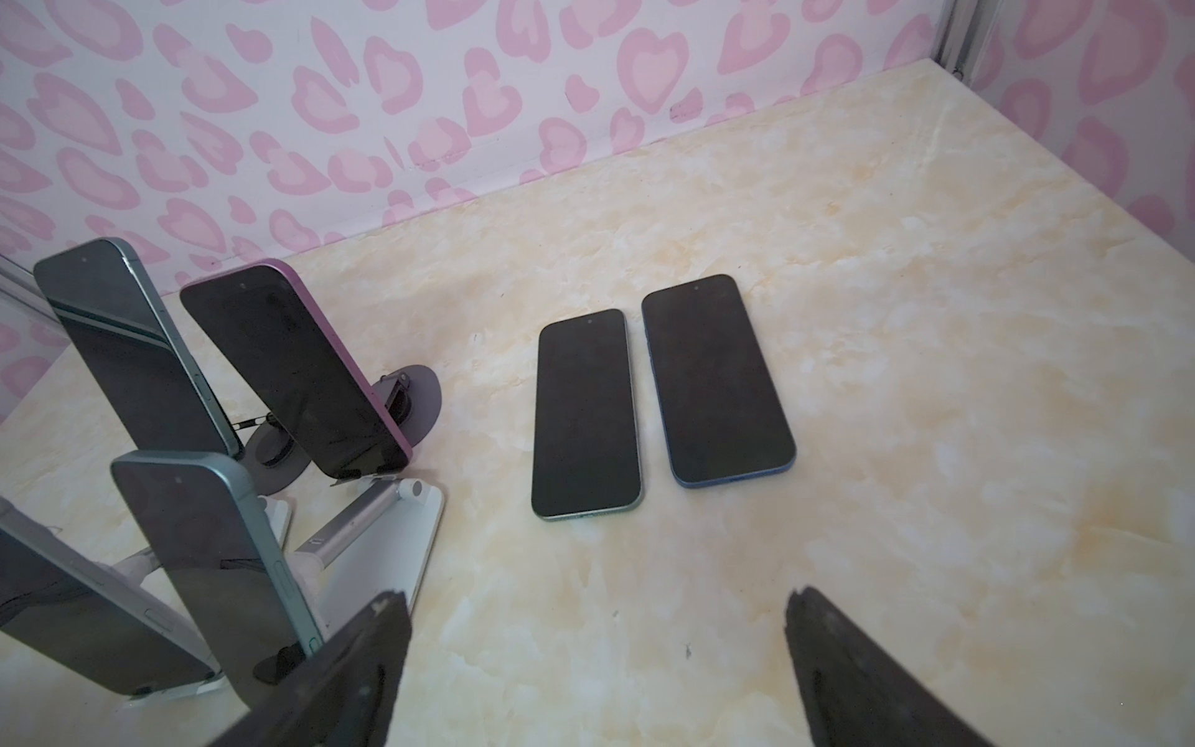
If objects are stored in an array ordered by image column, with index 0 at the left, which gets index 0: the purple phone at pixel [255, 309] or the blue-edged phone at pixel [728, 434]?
the purple phone
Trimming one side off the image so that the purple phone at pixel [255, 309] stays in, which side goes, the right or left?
right
